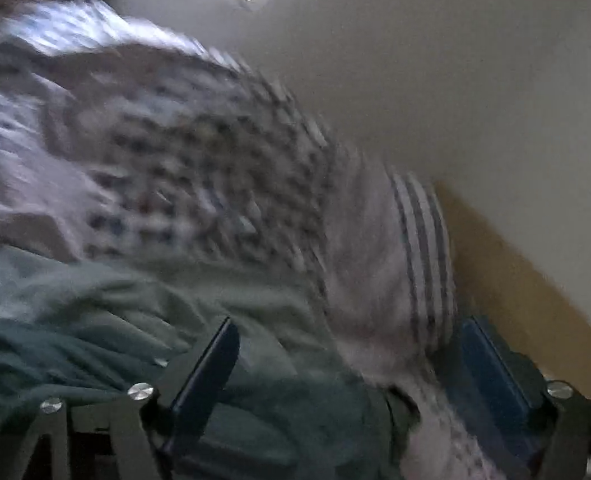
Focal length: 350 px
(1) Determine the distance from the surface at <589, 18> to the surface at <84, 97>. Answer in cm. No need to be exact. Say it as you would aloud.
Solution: two hundred eight centimetres
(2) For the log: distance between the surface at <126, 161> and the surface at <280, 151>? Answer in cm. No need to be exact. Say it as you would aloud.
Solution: thirty-seven centimetres
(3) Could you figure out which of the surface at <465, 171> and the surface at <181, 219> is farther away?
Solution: the surface at <465, 171>
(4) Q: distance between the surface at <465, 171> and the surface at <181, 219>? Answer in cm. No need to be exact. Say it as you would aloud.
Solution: one hundred thirty-four centimetres
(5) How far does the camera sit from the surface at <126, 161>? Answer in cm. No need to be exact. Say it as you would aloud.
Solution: fifty-seven centimetres
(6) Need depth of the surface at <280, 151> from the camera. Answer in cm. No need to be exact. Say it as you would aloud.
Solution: eighty-one centimetres
